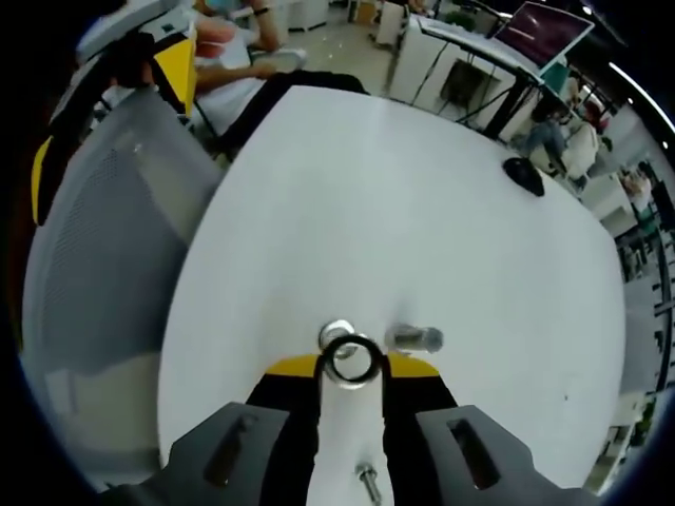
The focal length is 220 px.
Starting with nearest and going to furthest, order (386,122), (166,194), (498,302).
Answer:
(166,194) → (498,302) → (386,122)

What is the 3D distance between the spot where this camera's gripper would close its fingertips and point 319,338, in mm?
68

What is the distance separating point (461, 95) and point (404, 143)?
2182mm

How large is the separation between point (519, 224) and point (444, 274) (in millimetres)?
180

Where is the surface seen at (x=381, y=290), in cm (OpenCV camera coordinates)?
(3.4, 3.1, 20.8)

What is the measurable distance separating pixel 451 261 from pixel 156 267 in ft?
1.072

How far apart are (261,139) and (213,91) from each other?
1.823 feet

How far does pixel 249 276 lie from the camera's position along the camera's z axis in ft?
0.656

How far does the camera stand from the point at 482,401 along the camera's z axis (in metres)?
0.175

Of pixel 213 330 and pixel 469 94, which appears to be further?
pixel 469 94

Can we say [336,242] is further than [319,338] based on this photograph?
Yes

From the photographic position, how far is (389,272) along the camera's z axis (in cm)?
21.5

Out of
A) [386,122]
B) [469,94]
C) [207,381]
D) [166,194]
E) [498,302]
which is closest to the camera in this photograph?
[207,381]

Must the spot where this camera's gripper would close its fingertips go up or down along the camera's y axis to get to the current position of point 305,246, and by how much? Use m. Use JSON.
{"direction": "up", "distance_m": 0.073}

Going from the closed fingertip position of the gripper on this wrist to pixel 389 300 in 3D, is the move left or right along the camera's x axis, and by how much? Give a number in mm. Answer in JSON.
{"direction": "right", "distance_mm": 38}

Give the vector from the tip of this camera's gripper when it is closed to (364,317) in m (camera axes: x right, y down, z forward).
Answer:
(0.013, -0.007, 0.072)

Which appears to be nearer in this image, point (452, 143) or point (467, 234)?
point (467, 234)

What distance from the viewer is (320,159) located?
257mm

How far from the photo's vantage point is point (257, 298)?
0.194m

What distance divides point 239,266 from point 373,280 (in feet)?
0.429

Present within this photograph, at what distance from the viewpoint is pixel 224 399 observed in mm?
156

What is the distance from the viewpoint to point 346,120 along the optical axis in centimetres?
29.2

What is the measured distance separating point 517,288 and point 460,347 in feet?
0.397

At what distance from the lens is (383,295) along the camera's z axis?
0.207 m

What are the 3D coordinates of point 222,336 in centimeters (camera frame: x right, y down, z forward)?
(-11.4, 7.4, 17.7)

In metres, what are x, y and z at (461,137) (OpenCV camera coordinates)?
(0.204, -0.210, 0.315)

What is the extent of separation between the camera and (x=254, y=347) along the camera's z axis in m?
0.178
